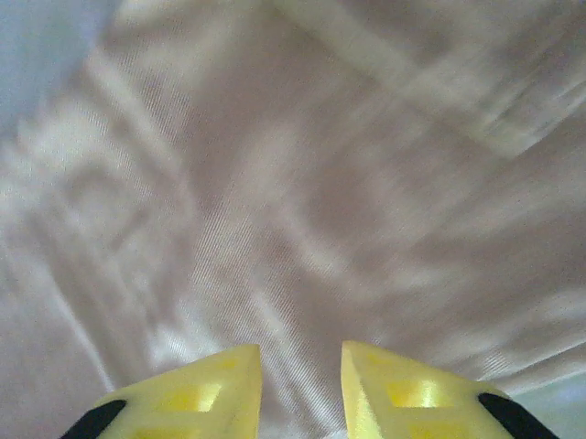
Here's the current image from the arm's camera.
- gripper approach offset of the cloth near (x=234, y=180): 96 mm.
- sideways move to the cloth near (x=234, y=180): Left: 31 mm.
